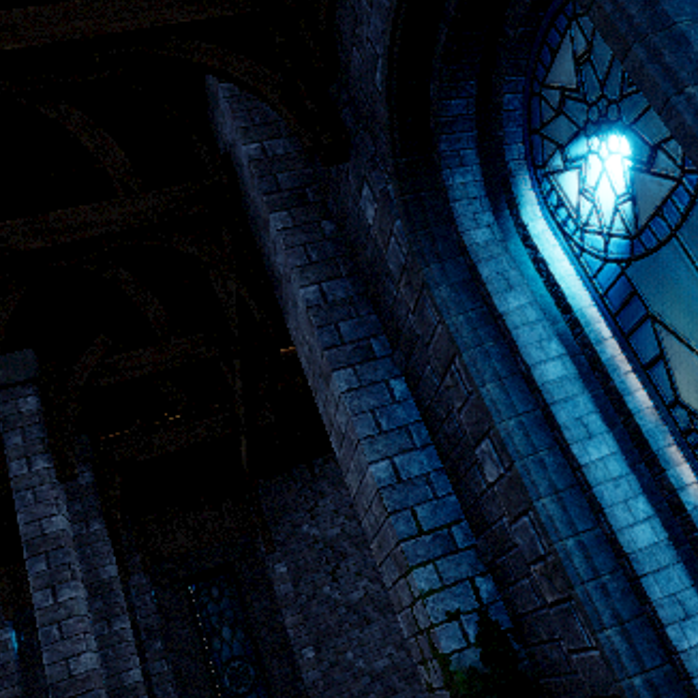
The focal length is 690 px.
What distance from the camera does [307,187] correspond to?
19.6ft

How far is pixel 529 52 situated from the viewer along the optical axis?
3.43m

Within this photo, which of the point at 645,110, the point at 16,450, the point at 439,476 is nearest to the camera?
the point at 645,110

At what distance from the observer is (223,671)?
1469cm

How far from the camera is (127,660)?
32.7ft

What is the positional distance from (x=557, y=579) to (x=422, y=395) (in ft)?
5.67

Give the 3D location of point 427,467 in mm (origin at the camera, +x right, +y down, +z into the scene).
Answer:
(559, 864, 4866)

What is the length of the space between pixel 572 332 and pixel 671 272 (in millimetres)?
668

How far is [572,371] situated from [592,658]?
1458mm

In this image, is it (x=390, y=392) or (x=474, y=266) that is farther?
(x=390, y=392)

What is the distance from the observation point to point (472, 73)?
3.44m

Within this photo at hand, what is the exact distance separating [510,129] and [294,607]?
13.5 meters

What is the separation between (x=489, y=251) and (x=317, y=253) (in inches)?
92.2

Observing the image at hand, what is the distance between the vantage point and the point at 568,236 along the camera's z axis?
3495mm

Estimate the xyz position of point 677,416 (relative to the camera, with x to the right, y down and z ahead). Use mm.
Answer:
(1458, 309, 3053)

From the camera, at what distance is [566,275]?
11.5 feet

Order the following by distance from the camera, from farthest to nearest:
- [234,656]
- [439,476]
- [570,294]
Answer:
1. [234,656]
2. [439,476]
3. [570,294]

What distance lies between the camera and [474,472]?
437cm

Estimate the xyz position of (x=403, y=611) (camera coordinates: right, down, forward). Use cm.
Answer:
(41, 197, 501)

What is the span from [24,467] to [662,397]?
294 inches

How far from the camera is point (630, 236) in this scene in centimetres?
307

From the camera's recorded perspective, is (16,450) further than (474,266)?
Yes

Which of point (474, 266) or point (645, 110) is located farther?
point (474, 266)
